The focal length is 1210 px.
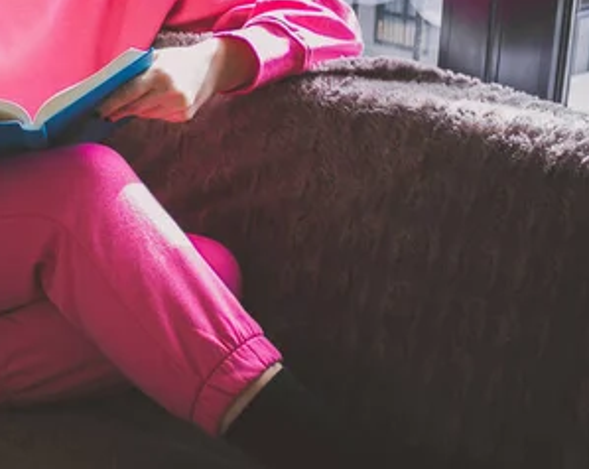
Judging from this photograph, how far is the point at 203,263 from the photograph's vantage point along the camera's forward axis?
4.14 feet

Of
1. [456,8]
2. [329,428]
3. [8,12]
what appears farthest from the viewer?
[456,8]

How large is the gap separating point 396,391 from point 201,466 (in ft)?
0.77

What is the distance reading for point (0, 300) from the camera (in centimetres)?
133

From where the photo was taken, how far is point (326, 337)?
4.74 ft

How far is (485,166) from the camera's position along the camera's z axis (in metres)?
1.32

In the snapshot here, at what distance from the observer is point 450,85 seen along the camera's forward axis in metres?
1.50

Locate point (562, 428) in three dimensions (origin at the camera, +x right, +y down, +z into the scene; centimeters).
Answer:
(27, 19, 125)

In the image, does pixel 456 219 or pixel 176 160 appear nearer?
pixel 456 219

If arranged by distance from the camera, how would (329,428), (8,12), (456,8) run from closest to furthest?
(329,428) → (8,12) → (456,8)

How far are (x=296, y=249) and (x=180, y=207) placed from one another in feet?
0.64

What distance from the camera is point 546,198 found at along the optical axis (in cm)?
127

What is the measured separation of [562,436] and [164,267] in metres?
0.44

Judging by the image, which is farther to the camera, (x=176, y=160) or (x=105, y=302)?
(x=176, y=160)

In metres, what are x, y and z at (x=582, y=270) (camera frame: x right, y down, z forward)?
(0.29, 0.04, 1.24)

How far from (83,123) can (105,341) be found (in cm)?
26

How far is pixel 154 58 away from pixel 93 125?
0.41 ft

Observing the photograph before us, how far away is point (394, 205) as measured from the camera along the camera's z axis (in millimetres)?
1388

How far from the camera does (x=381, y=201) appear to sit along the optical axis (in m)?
1.40

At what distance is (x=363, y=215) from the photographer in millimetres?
1416

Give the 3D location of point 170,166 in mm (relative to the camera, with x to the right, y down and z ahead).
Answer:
(-164, -90, 1590)

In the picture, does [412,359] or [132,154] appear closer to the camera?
[412,359]

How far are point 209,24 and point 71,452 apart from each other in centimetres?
62
